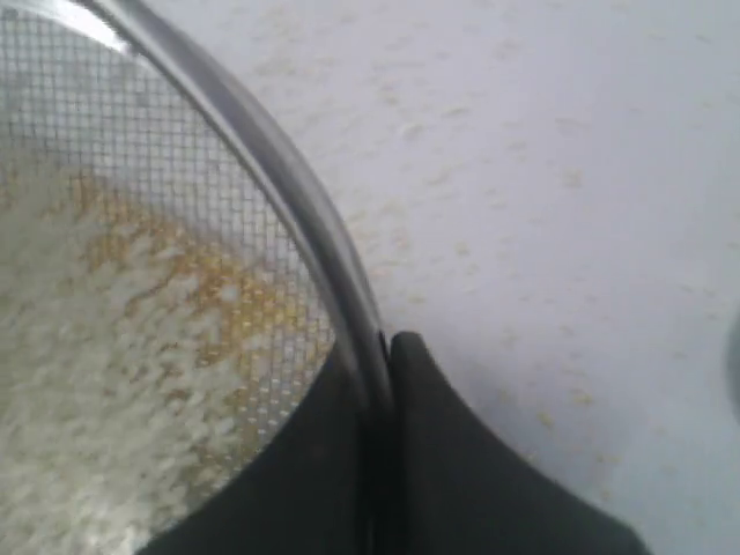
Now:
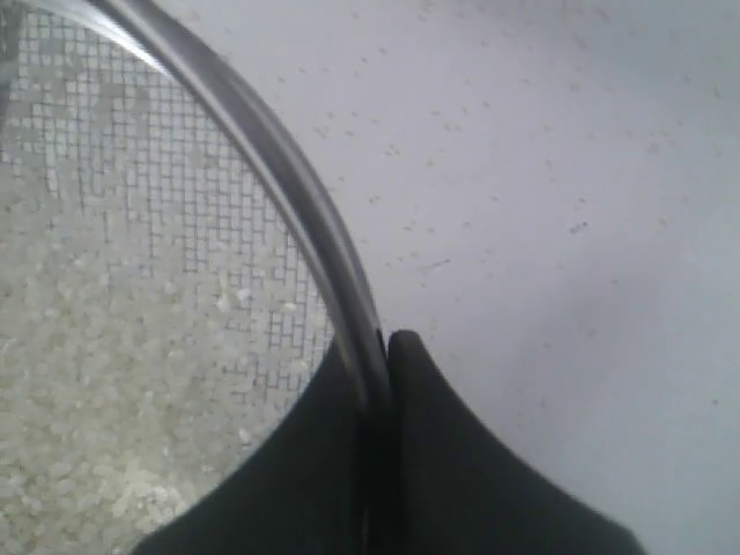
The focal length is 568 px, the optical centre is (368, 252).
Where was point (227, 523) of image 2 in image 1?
on the gripper
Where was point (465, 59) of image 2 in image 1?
out of view
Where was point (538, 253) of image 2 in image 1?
out of view
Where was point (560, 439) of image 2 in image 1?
out of view
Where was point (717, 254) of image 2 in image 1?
out of view
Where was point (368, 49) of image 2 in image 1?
out of view
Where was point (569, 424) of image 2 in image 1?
out of view
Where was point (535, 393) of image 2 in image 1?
out of view
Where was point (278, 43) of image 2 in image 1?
out of view
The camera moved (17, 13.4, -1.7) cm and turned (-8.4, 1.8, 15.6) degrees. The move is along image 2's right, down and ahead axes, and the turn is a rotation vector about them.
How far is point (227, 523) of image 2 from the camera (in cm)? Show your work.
Same point in image 1: it moves with the camera, so can't triangulate
Estimated depth ≈ 6.3 cm
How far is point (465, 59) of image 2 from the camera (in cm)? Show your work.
Same point in image 1: out of view, so can't triangulate
Estimated depth ≈ 22.9 cm
